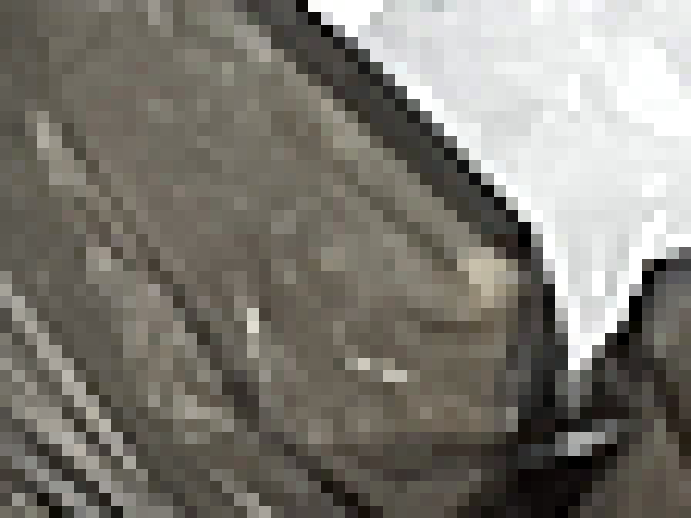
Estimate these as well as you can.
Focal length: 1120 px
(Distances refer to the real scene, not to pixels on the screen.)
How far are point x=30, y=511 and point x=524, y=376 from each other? 2.3 inches.
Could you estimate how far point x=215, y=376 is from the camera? 4.7 inches.
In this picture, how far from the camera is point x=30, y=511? 5.2 inches.
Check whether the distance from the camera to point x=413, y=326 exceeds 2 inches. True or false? True.
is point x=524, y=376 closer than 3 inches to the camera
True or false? False.
